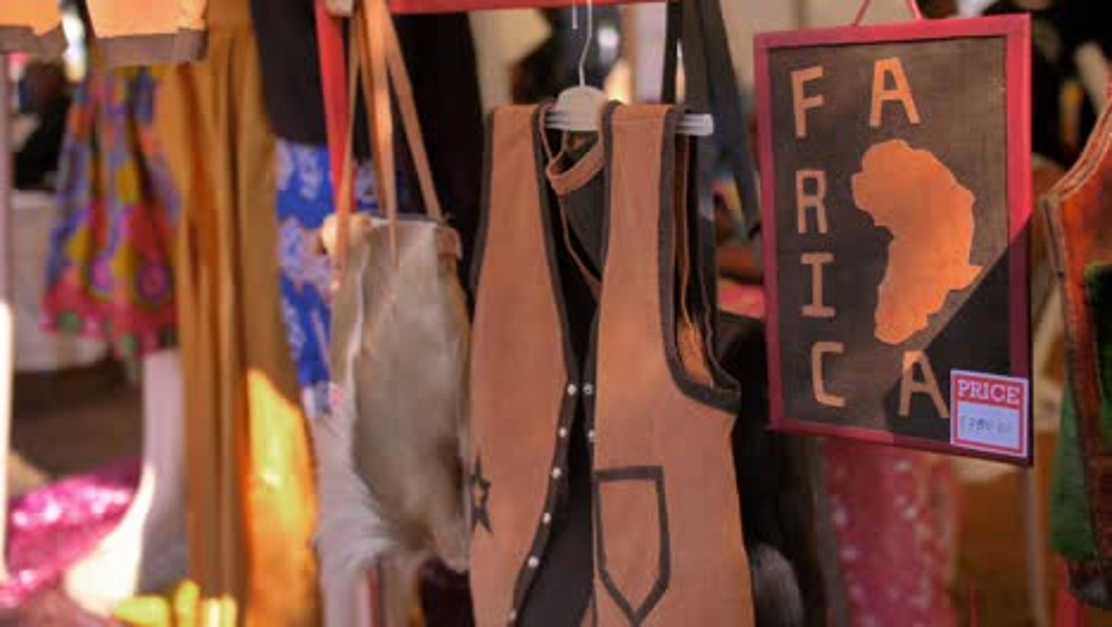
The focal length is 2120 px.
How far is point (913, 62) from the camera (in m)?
2.79
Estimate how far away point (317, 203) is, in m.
3.91
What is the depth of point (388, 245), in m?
3.39
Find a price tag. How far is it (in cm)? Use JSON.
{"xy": [989, 414], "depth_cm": 279.3}
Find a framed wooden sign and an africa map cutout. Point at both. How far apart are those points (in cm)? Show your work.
Framed wooden sign: at (899, 231), depth ≈ 284.0 cm
Africa map cutout: at (915, 233), depth ≈ 282.9 cm
Offset across the image ≈ 2.1 cm
Depth offset = 284.0 - 282.9 = 1.1 cm
Straight-line distance = √(offset across the image² + depth offset²) = √(2.1² + 1.1²) = 2.4 cm
